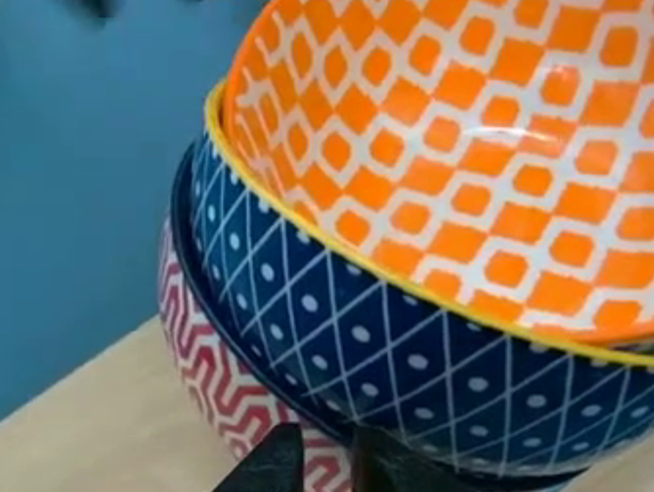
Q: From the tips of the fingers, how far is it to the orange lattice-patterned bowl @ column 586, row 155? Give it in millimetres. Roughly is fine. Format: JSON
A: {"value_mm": 108}
